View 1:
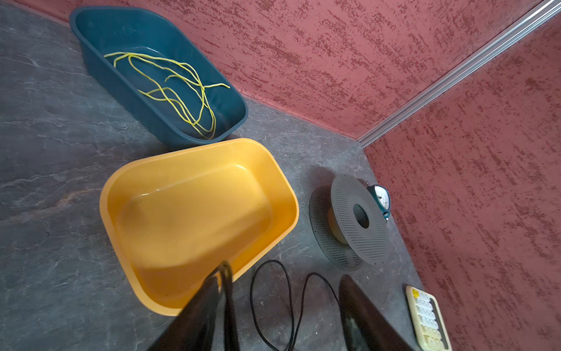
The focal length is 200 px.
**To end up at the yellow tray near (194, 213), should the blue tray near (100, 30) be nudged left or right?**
right

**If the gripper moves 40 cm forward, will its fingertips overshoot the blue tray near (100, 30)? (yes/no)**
Yes

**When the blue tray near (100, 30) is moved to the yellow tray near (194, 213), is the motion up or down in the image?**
down

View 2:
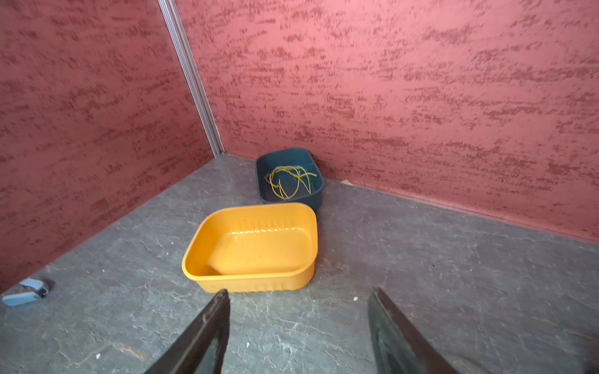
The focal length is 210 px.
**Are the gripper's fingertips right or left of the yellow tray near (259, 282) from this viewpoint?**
right

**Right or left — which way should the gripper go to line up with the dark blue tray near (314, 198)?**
right

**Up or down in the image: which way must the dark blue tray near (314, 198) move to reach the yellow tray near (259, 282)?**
down

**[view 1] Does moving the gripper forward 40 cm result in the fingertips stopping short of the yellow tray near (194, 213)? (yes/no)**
No

